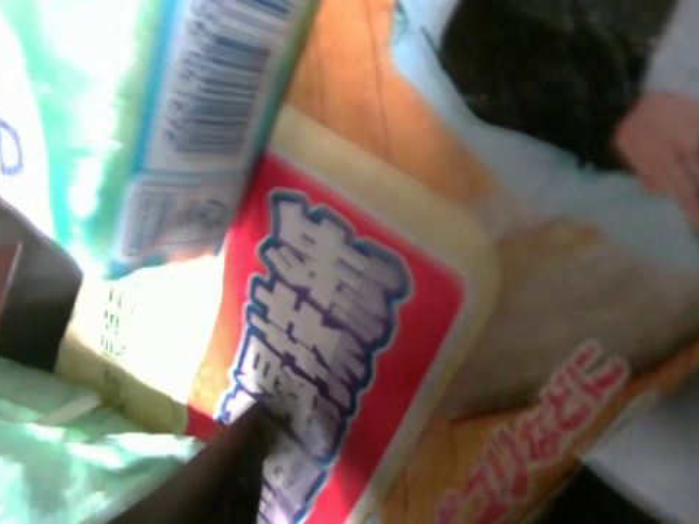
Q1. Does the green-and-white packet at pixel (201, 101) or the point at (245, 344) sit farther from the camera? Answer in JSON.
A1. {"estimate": "point at (245, 344)"}

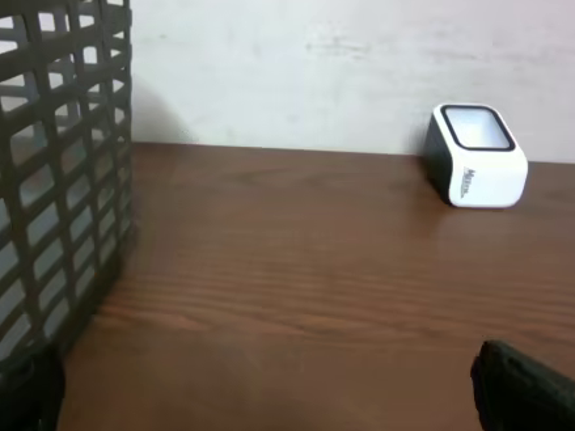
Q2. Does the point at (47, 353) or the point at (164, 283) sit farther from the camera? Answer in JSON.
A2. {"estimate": "point at (164, 283)"}

